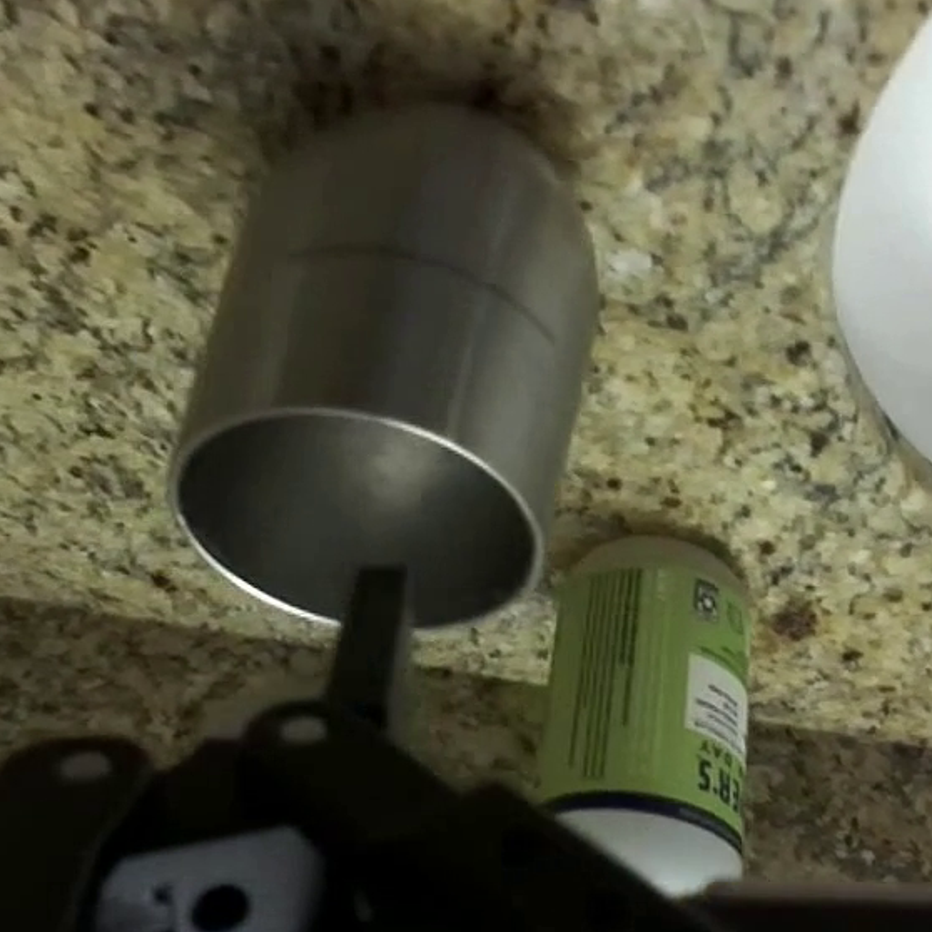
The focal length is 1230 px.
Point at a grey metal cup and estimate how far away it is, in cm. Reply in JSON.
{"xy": [383, 406], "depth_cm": 23.2}
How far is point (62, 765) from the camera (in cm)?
10.4
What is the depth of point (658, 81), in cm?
29.1
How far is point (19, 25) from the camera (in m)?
0.308
